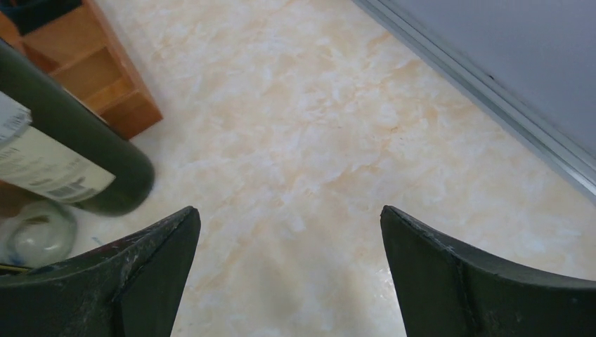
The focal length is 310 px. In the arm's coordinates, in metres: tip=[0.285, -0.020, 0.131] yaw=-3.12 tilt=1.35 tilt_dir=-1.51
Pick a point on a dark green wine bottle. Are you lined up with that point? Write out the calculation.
Dark green wine bottle: pixel (95, 175)
Spot straight below the gripper: (316, 259)
Gap right in the image: about -0.163 m
Gap up in the image: about 0.054 m
Image right, in the arm's axes = (cos(yaw), sin(yaw)) = (cos(-3.12), sin(-3.12)) = (-1.000, -0.022)
Image up, in the arm's axes = (-sin(yaw), cos(yaw)) = (0.022, -1.000)
Move = gap right * image right + gap up * image up = -0.163 * (-1.000, -0.022) + 0.054 * (0.022, -1.000) = (0.164, -0.050) m
New position = tip + move = (0.285, -0.020) + (0.164, -0.050) = (0.449, -0.070) m
Length of the move = sqrt(0.164^2 + (-0.050)^2) = 0.171 m
Lined up (within 0.02 m)? 0.171 >= 0.02, so no
